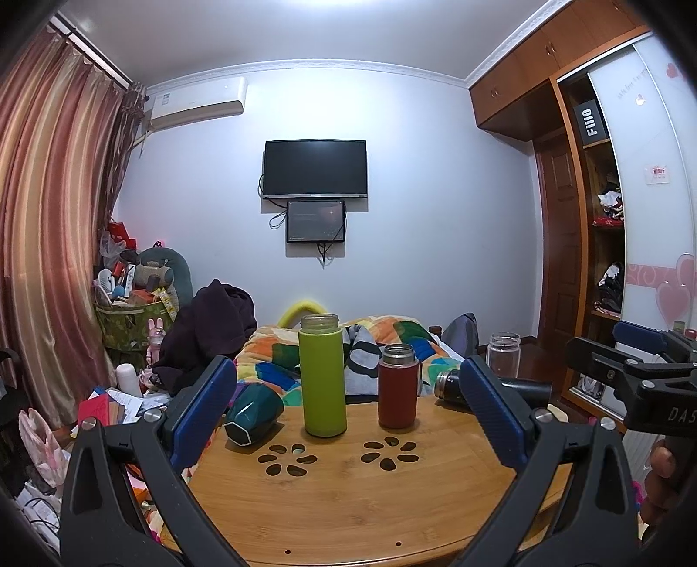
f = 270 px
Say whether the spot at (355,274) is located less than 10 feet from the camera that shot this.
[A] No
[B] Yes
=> B
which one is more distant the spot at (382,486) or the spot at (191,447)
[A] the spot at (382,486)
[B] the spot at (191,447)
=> A
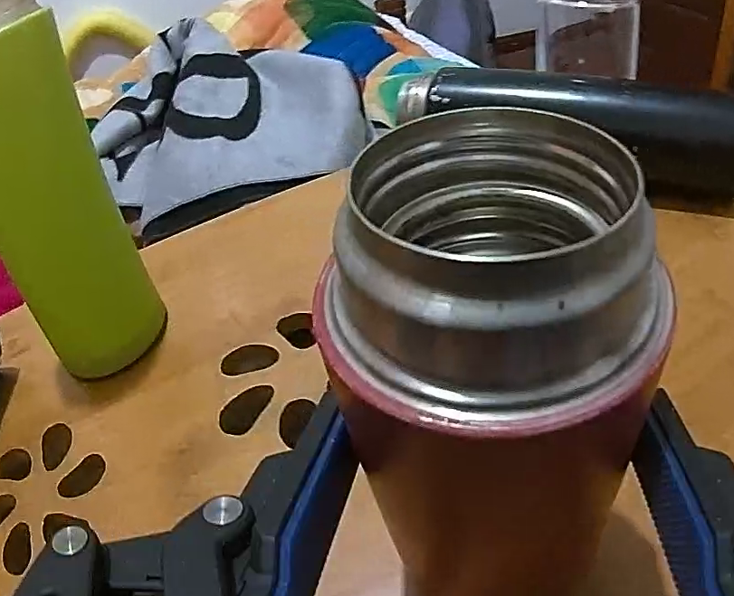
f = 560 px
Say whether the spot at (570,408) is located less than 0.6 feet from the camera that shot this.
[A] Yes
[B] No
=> A
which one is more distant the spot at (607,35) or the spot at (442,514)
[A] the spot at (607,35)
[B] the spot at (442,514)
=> A
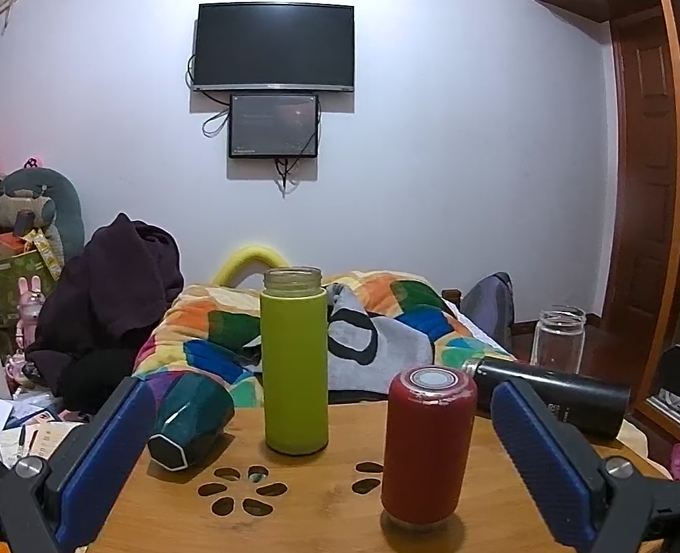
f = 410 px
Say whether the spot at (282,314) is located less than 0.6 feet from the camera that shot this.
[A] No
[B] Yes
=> A
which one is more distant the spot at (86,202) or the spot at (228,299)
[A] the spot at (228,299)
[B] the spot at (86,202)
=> B
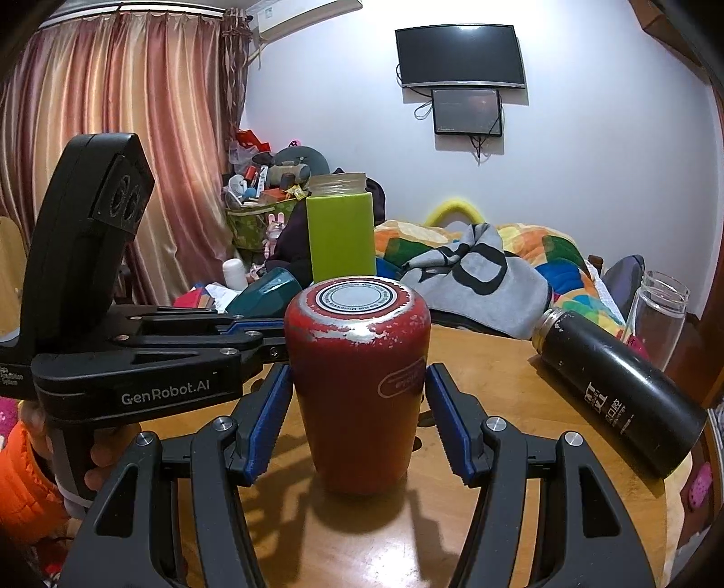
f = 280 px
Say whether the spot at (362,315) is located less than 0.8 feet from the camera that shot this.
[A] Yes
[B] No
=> A
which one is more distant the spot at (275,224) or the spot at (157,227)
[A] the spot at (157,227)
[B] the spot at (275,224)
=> A
